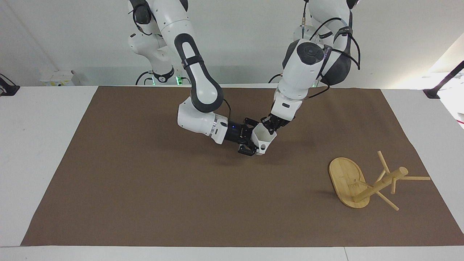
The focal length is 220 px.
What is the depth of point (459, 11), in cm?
157.9
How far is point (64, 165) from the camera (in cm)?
94.7
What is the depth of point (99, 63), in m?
1.830
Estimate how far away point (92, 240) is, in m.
0.782
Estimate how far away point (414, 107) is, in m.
1.189
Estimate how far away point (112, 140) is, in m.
1.023
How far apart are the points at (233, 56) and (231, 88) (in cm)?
69.4
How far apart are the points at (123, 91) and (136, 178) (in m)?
0.540
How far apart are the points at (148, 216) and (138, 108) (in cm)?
55.7
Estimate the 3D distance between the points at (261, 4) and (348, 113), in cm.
92.1
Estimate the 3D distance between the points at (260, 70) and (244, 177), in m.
1.261
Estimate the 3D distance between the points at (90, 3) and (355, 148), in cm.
178.5
